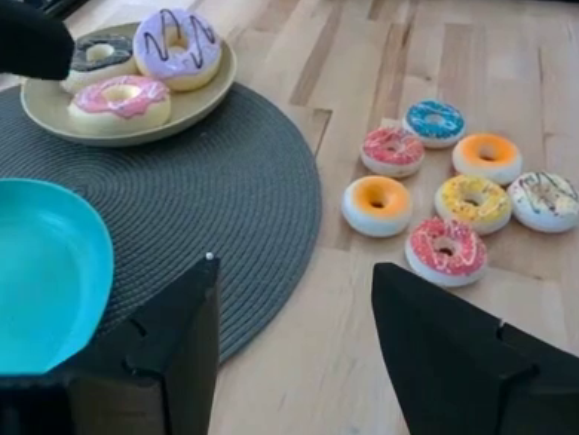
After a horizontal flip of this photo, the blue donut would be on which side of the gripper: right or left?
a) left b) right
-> a)
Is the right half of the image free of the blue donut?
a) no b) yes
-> a)
